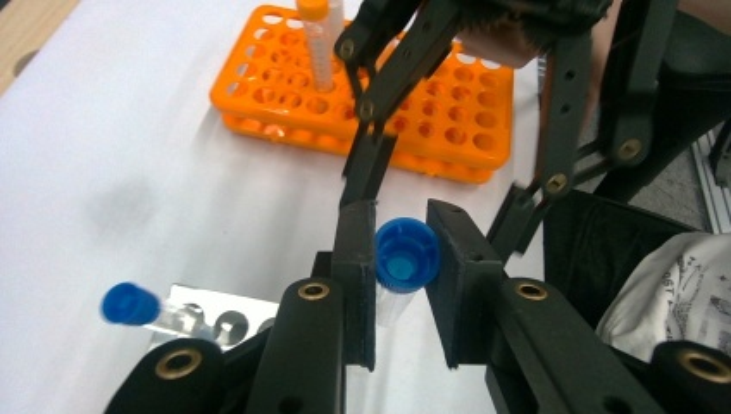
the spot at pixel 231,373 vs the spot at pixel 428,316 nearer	The spot at pixel 231,373
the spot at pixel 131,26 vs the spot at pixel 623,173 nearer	The spot at pixel 131,26
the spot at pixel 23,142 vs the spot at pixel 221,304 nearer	The spot at pixel 221,304
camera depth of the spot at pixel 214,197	31.1 cm
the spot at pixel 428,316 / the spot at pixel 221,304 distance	14.9 cm
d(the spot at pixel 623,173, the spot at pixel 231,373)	61.6 cm
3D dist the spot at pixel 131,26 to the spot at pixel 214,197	23.1 cm
